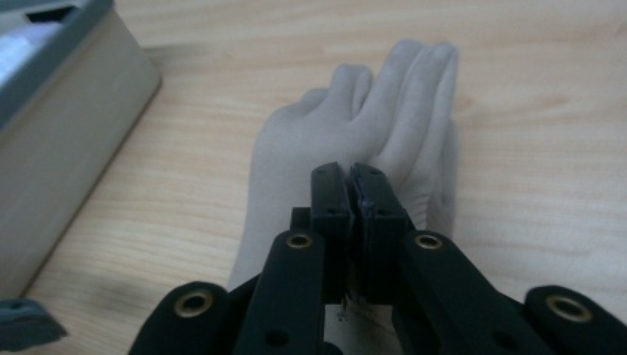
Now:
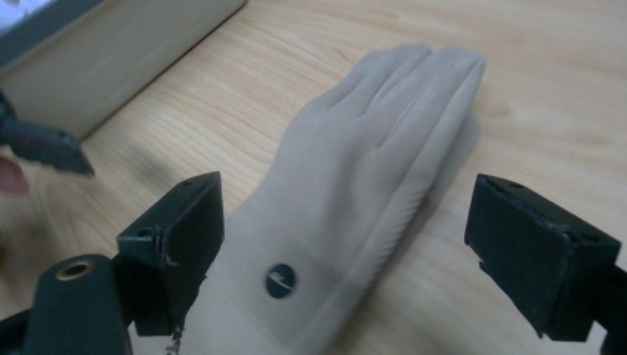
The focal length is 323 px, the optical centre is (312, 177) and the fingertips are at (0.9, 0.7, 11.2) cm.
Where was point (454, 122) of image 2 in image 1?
[446, 112]
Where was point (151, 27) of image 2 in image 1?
[68, 141]
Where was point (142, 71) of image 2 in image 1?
[71, 193]
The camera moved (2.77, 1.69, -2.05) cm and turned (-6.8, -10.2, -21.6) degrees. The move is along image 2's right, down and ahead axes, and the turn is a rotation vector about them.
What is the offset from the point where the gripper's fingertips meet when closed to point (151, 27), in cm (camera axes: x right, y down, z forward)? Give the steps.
In image 1: (68, 141)
Lens distortion: small
Without the rotation = (68, 141) rotated by (6.8, 10.2, 21.6) degrees = (175, 36)
Shift in x = 175 − 151 = 24 px
Pixels from centre = 175 − 312 = -137 px
Depth = (focal length × move right − pixels from centre × move ahead) / shift = (323 × 2.77 − (-137) × (-2.05)) / 24 = (894.71 − 280.85) / 24 = 613.86 / 24 = 25.6 cm
Right of the camera ≈ -12.9 cm
Down from the camera ≈ -12.0 cm
Offset = (right, down, depth) − fingertips = (-12.9, -12.0, 25.6) − (0.9, 0.7, 11.2) = (-13.8, -12.7, 14.4) cm
Between the fingers? no
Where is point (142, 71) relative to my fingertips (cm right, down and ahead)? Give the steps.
In image 1: (71, 193)
Lens distortion: small
Without the rotation = (71, 193) rotated by (6.8, 10.2, 21.6) degrees = (163, 84)
Shift in x = 163 − 142 = 21 px
Pixels from centre = 163 − 312 = -149 px
Depth = (focal length × move right − pixels from centre × move ahead) / shift = (323 × 2.77 − (-149) × (-2.05)) / 21 = (894.71 − 305.45) / 21 = 589.26 / 21 = 28.1 cm
Right of the camera ≈ -15.0 cm
Down from the camera ≈ -9.3 cm
Offset = (right, down, depth) − fingertips = (-15.0, -9.3, 28.1) − (0.9, 0.7, 11.2) = (-15.9, -10.0, 16.9) cm
Between the fingers? no
